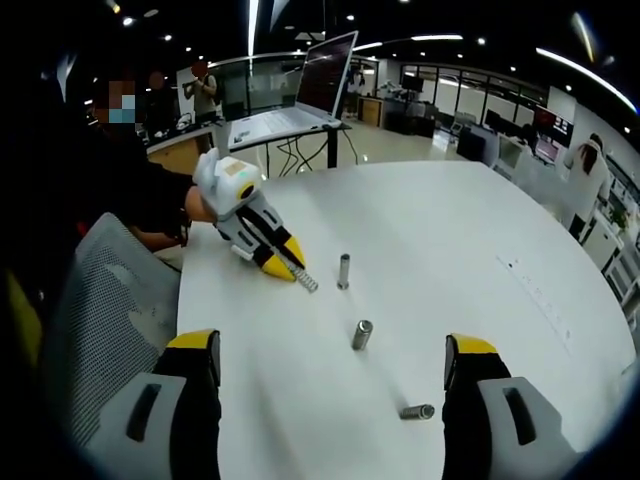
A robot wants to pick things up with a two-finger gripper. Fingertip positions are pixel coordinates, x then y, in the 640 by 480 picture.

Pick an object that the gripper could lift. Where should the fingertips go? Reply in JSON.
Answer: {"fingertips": [[345, 331], [377, 342]]}

